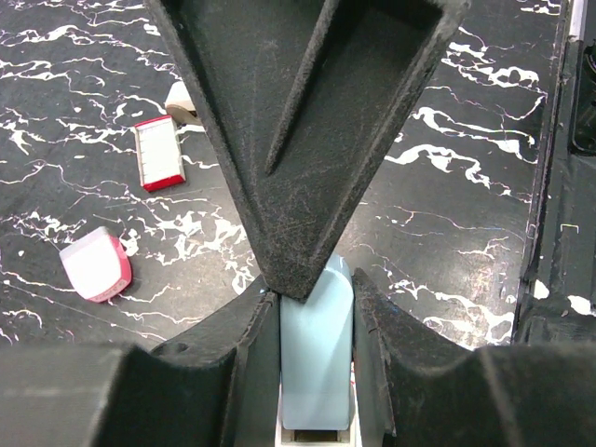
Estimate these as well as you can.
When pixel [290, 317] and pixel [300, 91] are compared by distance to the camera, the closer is pixel [300, 91].
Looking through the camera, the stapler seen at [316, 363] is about 0.120 metres away.
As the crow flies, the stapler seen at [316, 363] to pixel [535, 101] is 0.351 metres.
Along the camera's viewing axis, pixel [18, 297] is 0.355 metres out.
